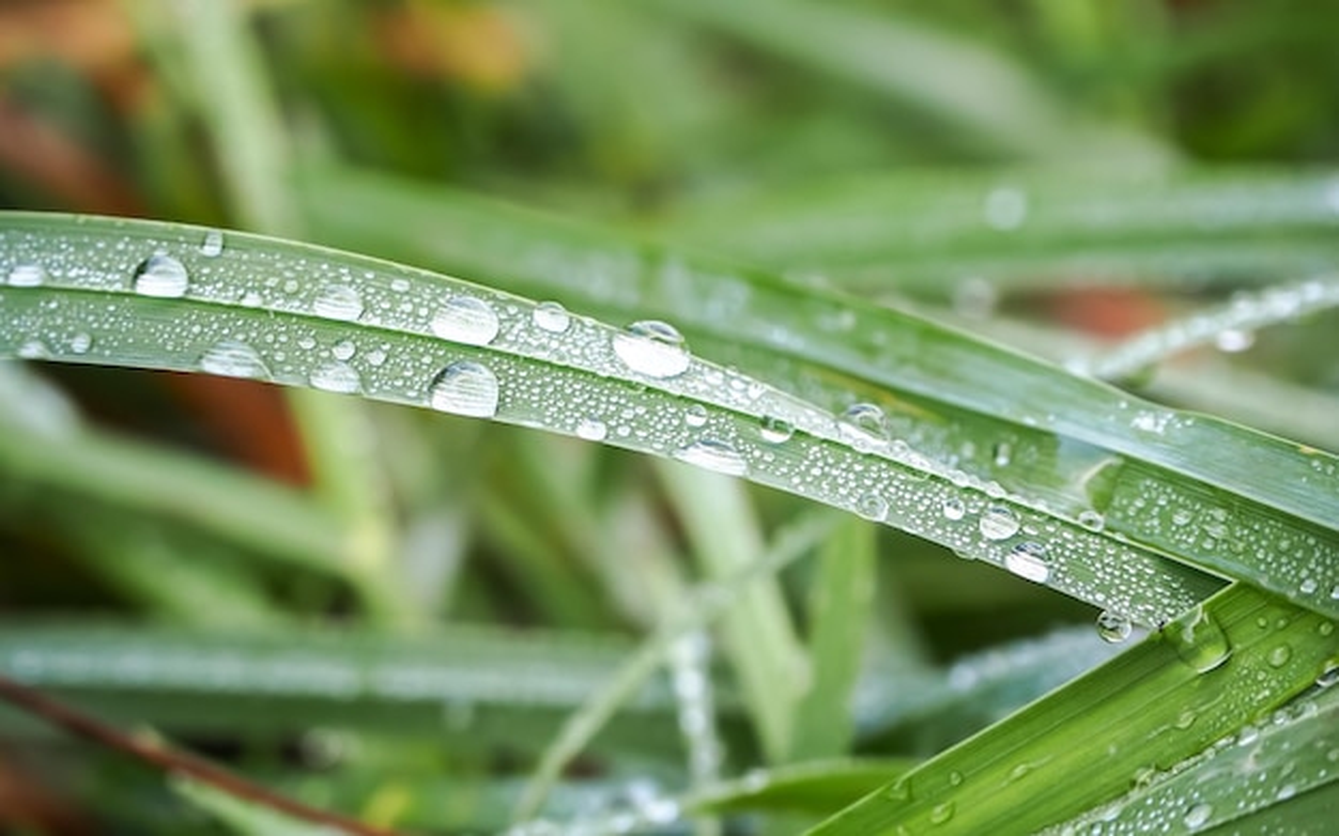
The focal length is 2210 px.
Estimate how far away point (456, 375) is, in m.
0.090
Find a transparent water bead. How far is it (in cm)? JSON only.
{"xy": [653, 349], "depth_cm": 9.2}
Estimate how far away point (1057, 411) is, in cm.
9.6
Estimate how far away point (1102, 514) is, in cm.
9.1
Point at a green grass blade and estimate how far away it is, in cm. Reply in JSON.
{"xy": [835, 642], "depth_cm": 10.9}
